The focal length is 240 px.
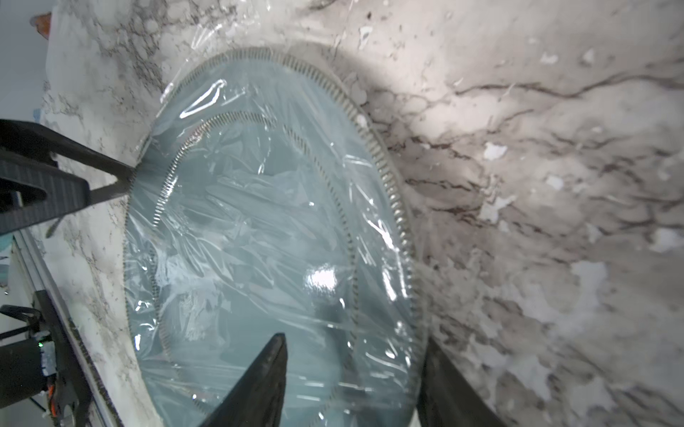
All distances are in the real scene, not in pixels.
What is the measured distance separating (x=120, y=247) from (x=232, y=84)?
0.217 m

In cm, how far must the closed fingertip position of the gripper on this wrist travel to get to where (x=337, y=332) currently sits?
1.3

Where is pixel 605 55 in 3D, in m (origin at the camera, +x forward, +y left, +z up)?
(0.073, -0.080, 0.045)

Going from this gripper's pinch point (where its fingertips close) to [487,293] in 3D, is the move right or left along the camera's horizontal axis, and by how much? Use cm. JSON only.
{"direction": "right", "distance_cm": 5.2}

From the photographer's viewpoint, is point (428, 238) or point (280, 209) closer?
point (428, 238)

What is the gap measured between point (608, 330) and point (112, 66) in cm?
39.9

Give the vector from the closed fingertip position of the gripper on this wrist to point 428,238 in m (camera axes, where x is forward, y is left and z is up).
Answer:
(0.002, -0.034, 0.041)

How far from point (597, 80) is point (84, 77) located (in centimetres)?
45.1

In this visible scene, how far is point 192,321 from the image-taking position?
15.5 centimetres

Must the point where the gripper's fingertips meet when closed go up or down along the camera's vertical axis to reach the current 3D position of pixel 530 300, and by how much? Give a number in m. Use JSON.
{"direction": "up", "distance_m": 0.022}

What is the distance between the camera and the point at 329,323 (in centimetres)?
11.0

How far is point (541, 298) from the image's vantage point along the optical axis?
3.14 inches

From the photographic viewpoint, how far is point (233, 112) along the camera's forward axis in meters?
0.128

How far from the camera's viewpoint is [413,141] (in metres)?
0.100

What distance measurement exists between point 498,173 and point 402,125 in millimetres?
41

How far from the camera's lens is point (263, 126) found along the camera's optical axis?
0.120 meters

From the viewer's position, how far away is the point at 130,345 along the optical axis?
223 mm

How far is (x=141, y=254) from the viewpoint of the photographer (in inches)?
6.76

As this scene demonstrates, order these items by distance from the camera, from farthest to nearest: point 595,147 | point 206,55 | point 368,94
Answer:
point 206,55
point 368,94
point 595,147

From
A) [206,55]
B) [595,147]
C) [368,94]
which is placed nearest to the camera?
[595,147]

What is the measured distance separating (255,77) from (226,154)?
4.3 centimetres

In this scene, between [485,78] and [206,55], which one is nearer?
[485,78]

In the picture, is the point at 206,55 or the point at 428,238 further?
the point at 206,55

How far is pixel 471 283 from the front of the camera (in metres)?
0.090

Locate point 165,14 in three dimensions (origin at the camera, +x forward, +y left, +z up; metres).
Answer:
(0.195, 0.146, 0.151)

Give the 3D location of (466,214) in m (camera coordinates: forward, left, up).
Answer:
(0.091, -0.047, -0.001)

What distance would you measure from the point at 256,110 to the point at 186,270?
4.24 inches
